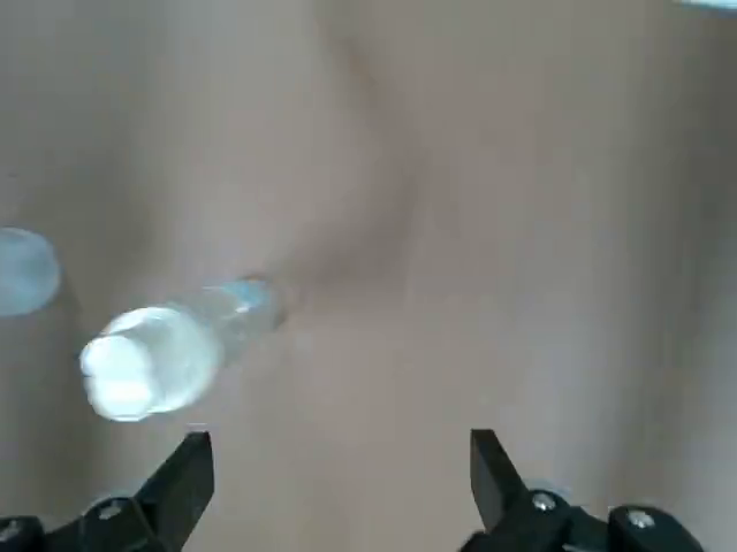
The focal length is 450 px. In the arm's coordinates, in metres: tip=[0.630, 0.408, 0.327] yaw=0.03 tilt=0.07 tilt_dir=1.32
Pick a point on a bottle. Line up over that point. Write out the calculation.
Bottle: at (174, 352)
Spot straight below the gripper: (357, 314)
Offset right in the picture ≈ -0.104 m
Offset up in the picture ≈ 0.007 m, ignoring height (the point only appears below the landing spot because of the viewpoint)
Picture right, in the arm's axes = (cos(yaw), sin(yaw)) = (cos(0.03), sin(0.03)) = (1.000, 0.030)
Picture up, in the arm's axes = (-sin(yaw), cos(yaw)) = (-0.030, 1.000)
Move = offset right × picture right + offset up × picture up = -0.104 × (1.000, 0.030) + 0.007 × (-0.030, 1.000) = (-0.104, 0.004) m
Target = tip + move = (0.630, 0.408) + (-0.104, 0.004) = (0.526, 0.412) m
Length of the move = √((-0.104)² + 0.004²) = 0.104 m
Lined up before moving (within 0.02 m)? 0.104 ≥ 0.02, so no
